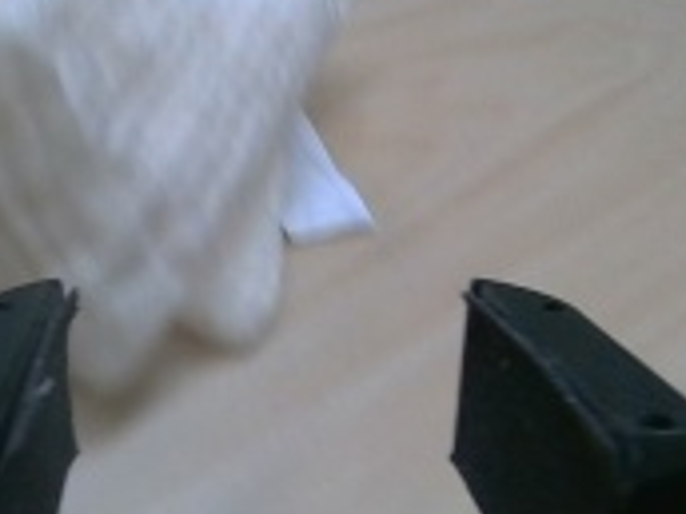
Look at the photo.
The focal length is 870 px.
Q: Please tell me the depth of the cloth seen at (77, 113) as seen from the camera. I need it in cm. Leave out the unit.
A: 15.8
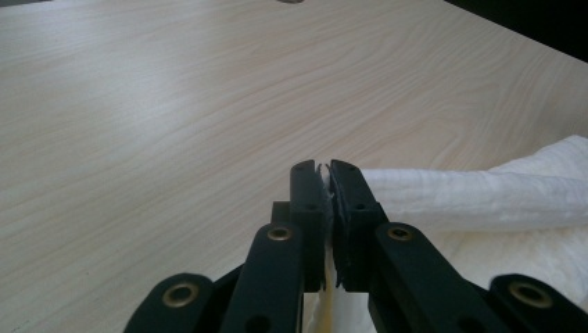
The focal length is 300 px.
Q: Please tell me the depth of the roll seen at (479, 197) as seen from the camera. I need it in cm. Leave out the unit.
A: 18.1
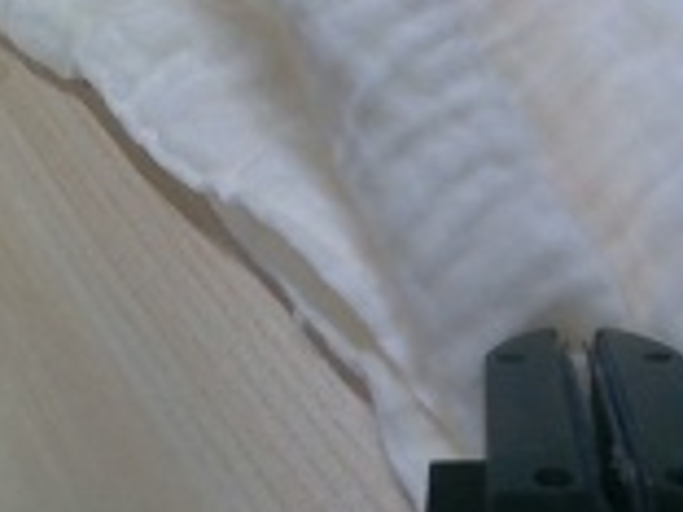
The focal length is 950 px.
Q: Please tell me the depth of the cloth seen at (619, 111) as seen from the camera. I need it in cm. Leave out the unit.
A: 12.0
